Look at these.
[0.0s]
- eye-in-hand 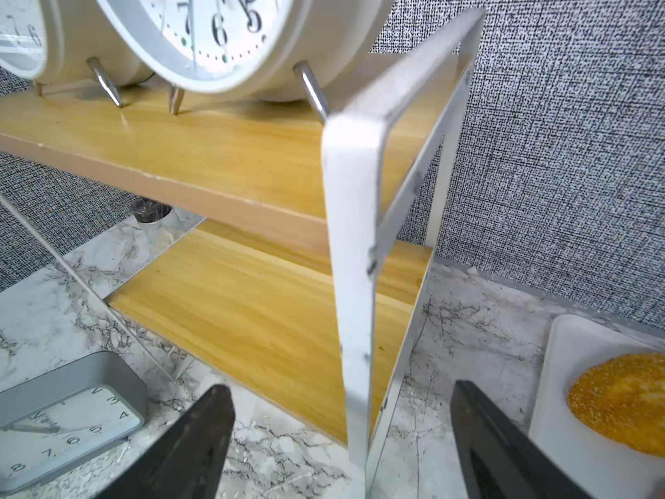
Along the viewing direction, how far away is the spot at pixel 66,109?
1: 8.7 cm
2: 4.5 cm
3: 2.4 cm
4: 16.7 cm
4
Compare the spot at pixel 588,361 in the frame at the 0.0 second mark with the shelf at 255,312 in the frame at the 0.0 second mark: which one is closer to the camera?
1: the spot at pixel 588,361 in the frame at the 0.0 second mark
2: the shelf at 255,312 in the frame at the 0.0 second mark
2
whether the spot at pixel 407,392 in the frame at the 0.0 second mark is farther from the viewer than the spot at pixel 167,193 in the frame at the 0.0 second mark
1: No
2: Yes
2
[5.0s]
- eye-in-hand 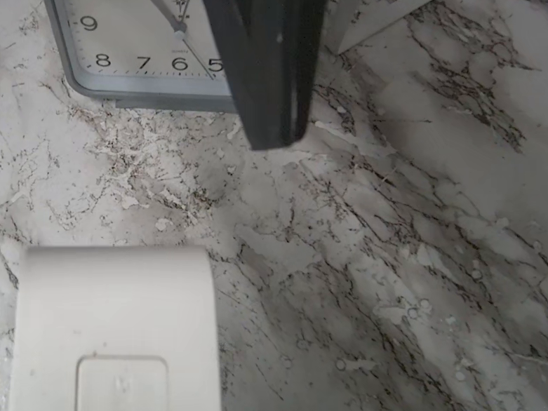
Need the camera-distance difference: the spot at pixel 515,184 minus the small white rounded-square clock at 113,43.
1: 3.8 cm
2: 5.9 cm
2
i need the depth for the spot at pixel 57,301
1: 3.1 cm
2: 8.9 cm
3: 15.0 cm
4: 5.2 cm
2
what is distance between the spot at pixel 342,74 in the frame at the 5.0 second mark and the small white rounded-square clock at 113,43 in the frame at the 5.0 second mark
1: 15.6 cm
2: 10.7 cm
1
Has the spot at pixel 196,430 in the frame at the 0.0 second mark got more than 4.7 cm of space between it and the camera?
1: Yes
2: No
1
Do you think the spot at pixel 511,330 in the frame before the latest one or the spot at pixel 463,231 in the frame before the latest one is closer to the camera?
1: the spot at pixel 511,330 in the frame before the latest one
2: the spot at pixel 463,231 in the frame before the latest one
1
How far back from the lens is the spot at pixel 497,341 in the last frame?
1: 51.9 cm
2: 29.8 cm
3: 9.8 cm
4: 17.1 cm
2
